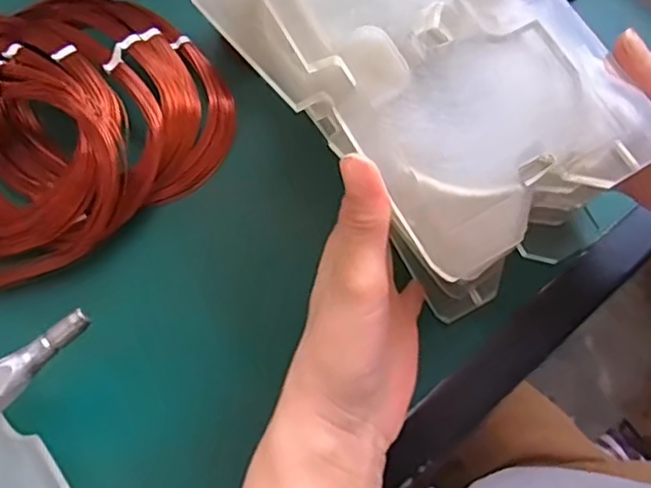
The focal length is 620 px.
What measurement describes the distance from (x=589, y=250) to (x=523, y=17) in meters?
0.178

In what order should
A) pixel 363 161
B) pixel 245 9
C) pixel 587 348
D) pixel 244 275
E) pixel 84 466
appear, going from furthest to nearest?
pixel 587 348, pixel 244 275, pixel 84 466, pixel 245 9, pixel 363 161

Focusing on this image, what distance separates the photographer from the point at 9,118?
0.406m

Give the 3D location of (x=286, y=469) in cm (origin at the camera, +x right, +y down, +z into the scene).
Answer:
(-1.3, 8.2, 24.2)

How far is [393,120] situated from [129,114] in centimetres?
20.9

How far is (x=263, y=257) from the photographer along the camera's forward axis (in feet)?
1.329

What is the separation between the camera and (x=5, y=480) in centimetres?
29.3

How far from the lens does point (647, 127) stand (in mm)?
240

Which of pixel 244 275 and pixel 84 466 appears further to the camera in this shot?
pixel 244 275

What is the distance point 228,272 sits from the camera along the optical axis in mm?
400

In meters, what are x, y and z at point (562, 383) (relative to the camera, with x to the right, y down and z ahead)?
(0.449, 0.256, 1.173)

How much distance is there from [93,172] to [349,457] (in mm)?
230

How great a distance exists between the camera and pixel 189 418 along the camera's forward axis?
1.235 ft

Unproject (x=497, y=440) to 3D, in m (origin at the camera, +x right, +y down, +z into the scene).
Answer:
(0.141, 0.156, 0.516)

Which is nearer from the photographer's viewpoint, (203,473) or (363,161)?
(363,161)

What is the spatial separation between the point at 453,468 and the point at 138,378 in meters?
0.276

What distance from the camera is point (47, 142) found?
402 mm

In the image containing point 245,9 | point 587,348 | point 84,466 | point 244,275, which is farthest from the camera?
point 587,348

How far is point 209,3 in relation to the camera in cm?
28.7

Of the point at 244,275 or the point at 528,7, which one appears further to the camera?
the point at 244,275

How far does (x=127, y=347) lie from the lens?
37.9cm

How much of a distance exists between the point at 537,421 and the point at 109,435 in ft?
1.136

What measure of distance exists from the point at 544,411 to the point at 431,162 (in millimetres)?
387
